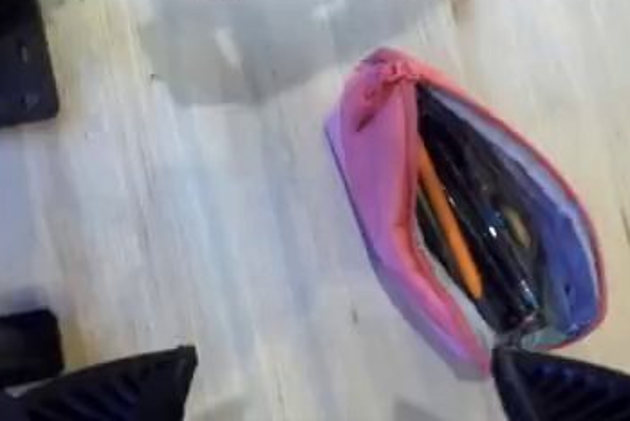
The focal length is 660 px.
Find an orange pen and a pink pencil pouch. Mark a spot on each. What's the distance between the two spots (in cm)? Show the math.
Orange pen: at (448, 224), depth ≈ 42.8 cm
Pink pencil pouch: at (537, 309), depth ≈ 43.1 cm
Gap across the image ≈ 8.0 cm
Depth gap = 43.1 - 42.8 = 0.3 cm
Total distance = √(gap across the image² + depth gap²) = √(8.0² + 0.3²) = 8.0 cm
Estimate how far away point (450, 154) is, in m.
0.435
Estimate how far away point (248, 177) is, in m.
0.463
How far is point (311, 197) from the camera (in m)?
0.466
